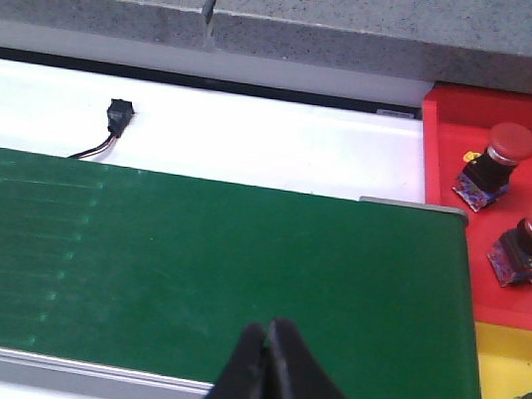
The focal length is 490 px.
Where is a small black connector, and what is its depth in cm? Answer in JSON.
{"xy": [120, 111], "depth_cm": 48.1}
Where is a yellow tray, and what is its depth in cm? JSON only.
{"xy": [517, 357], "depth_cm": 36.3}
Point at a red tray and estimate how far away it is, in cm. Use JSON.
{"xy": [460, 113], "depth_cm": 49.0}
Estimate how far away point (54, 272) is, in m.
0.314
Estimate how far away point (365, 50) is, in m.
0.446
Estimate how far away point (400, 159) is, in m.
0.479
